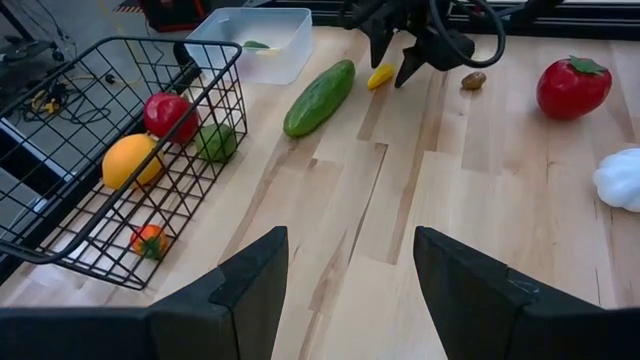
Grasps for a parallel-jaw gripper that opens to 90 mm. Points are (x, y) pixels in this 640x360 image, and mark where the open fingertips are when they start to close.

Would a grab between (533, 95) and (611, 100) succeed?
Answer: Yes

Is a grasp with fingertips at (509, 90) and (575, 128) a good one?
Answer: No

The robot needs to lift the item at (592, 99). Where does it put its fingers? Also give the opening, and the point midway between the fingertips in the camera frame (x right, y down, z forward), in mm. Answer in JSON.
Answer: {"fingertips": [[528, 82], [614, 104]], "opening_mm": 90, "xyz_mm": [289, -106, 377]}

